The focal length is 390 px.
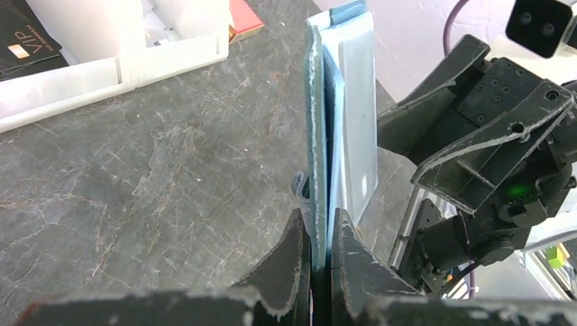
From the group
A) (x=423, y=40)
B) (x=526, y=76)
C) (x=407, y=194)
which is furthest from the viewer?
(x=423, y=40)

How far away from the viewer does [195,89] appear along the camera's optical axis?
41.2cm

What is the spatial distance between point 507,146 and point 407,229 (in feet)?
1.027

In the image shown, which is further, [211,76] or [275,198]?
[211,76]

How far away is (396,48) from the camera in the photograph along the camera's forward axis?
2.322 ft

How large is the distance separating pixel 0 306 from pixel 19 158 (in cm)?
9.7

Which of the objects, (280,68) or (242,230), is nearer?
(242,230)

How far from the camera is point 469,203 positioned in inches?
9.77

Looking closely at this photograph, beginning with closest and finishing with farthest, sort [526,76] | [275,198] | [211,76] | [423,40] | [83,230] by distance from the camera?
[526,76]
[83,230]
[275,198]
[211,76]
[423,40]

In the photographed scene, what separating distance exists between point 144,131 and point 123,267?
12.1 centimetres

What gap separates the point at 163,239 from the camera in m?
0.312

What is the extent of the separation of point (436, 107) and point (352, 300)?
226mm

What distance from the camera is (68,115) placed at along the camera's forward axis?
0.315 m

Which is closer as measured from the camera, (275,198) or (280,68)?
(275,198)

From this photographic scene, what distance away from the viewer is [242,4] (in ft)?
1.673

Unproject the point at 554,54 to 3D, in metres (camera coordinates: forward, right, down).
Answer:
(0.255, 0.187, -0.077)

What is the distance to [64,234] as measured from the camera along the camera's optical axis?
0.273m

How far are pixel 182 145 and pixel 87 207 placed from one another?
0.336 ft

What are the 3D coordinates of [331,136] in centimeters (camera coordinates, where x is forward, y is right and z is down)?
(10.4, 1.2, -0.7)

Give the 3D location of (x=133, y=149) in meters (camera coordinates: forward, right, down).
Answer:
(0.336, -0.126, -0.011)

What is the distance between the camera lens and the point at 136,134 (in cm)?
34.4

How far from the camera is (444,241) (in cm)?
48.8

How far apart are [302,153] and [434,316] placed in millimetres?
442
